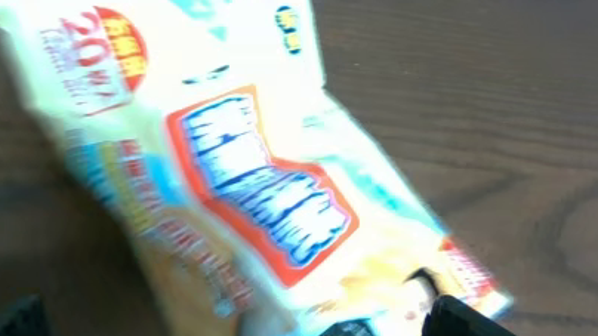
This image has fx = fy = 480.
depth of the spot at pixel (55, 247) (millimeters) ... 169
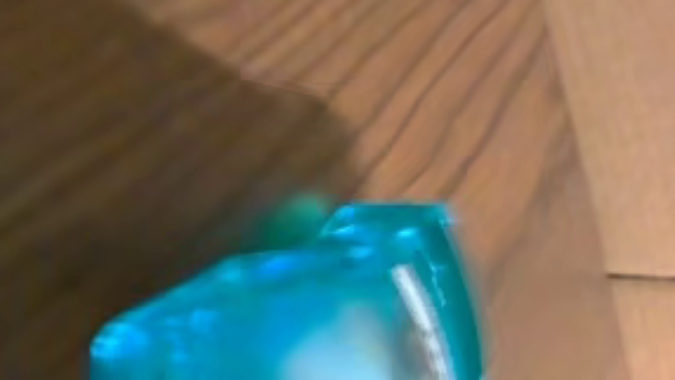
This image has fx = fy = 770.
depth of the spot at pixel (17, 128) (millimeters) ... 131
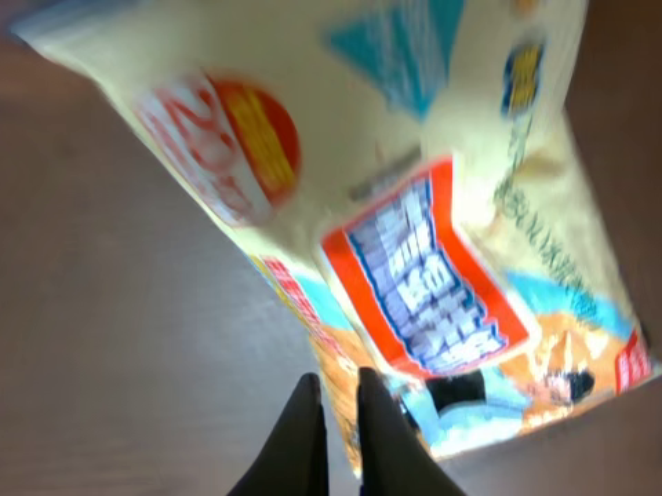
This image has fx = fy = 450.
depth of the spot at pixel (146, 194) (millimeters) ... 167
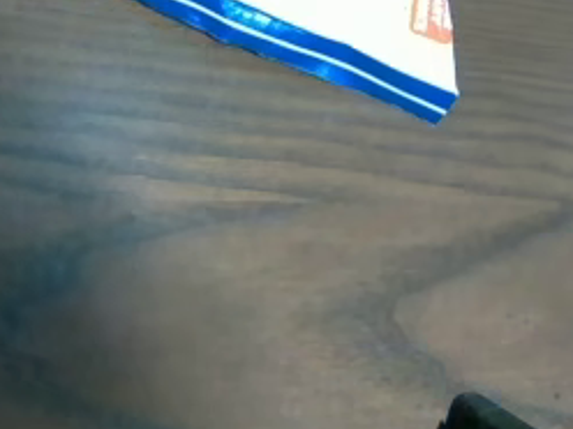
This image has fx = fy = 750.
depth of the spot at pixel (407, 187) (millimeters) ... 254
